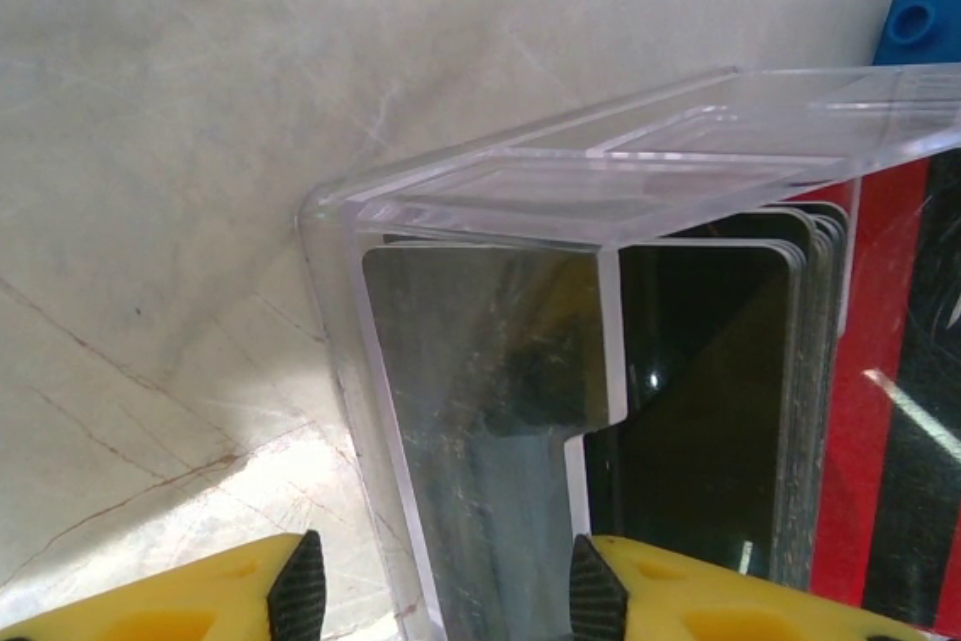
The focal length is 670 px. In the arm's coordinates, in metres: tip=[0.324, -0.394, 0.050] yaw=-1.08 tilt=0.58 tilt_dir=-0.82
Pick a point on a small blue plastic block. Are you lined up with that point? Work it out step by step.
Small blue plastic block: at (943, 26)
Where the gripper would land: (354, 475)
Offset right in the image ≈ 0.134 m
Offset up in the image ≈ 0.077 m
Image right, in the arm's axes = (cos(yaw), sin(yaw)) = (cos(-1.08), sin(-1.08)) = (0.471, -0.882)
Image up, in the arm's axes = (-sin(yaw), cos(yaw)) = (0.882, 0.471)
Move = offset right * image right + offset up * image up = 0.134 * (0.471, -0.882) + 0.077 * (0.882, 0.471) = (0.131, -0.082) m
Target = tip + move = (0.324, -0.394) + (0.131, -0.082) = (0.455, -0.476) m
Length of the move = sqrt(0.131^2 + (-0.082)^2) = 0.155 m
Lined up (within 0.02 m)? 0.155 >= 0.02, so no
